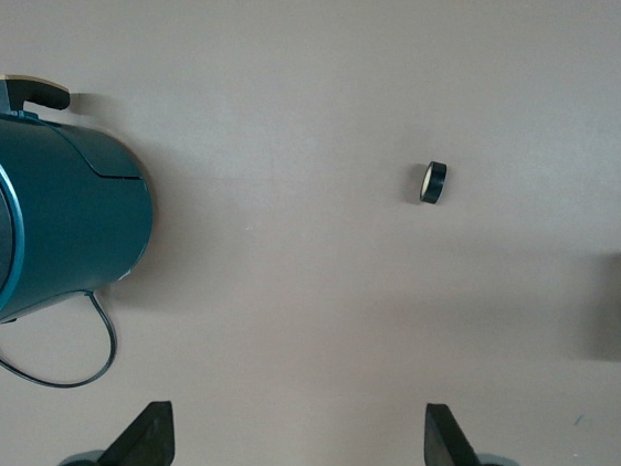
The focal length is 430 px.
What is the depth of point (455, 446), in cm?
12.0
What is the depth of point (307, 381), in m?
0.650
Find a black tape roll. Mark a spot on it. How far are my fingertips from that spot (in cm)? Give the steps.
Where the fingertips would meet: at (299, 431), depth ≈ 16.4 cm
Black tape roll: at (434, 179), depth ≈ 54.3 cm
Forward = object depth − fingertip depth = 54.3 − 16.4 = 37.9 cm
Right of the fingertips ≈ 14.8 cm
Down from the fingertips ≈ -17.7 cm
Total distance = √(forward² + right² + down²) = √(37.9² + 14.8² + (-17.7)²) = 44.4 cm
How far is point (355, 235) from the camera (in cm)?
60.7
